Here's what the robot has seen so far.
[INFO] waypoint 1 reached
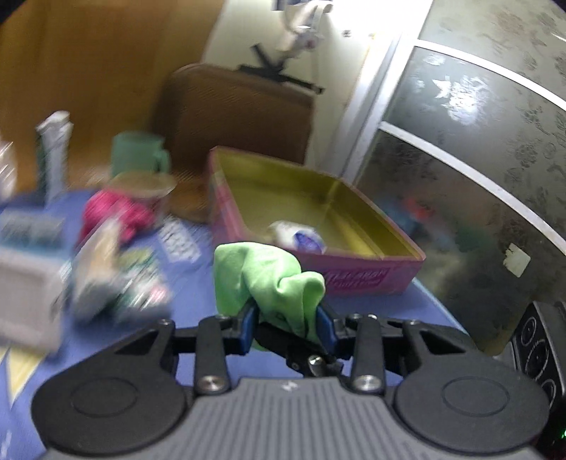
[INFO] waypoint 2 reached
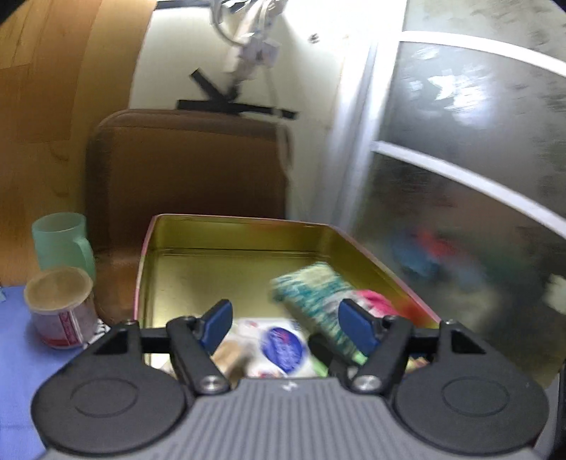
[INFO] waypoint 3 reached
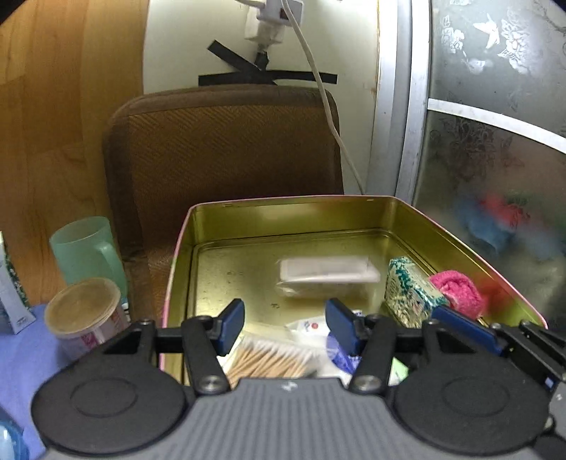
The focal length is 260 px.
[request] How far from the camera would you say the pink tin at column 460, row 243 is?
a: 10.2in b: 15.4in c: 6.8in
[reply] a
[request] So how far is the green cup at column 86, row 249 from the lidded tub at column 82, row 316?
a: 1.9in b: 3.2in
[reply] b
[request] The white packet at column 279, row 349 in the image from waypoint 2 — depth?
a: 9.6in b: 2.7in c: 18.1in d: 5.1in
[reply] a
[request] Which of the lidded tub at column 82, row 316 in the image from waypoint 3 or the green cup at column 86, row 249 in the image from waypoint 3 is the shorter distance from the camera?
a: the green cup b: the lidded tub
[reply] b
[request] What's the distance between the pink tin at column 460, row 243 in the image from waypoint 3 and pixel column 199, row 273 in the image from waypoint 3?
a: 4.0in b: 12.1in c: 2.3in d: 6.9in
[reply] b
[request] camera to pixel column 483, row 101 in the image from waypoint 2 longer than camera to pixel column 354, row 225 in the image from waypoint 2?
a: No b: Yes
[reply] a
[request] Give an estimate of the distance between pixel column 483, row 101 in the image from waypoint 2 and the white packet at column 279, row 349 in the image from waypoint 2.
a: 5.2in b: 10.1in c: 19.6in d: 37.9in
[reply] c
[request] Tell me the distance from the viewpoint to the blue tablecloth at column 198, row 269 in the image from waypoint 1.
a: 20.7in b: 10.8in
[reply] b
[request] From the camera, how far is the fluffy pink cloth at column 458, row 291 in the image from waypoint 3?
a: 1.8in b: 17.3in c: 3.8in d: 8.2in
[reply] d
